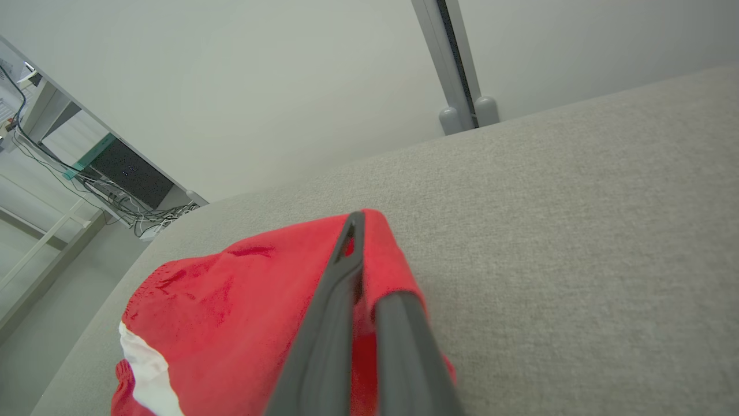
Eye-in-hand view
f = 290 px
1. Let me check the distance from the spot at pixel (649, 230) to the spot at pixel (103, 182). Measure in meters.
About 2.403 m.
2. Let me check the distance from the spot at pixel (466, 196) to the spot at pixel (142, 153). Measure in meters.
About 1.108 m.
3. Let me check the distance from the spot at pixel (115, 58) to the spot at pixel (375, 15). Measure in meters.
About 0.661 m.
4. camera to the spot at pixel (466, 196) distance pls
Measure in meters.
0.238 m from the camera.
5. What distance separates the spot at pixel (649, 230) from the camera, in meters?
I'd estimate 0.156 m.
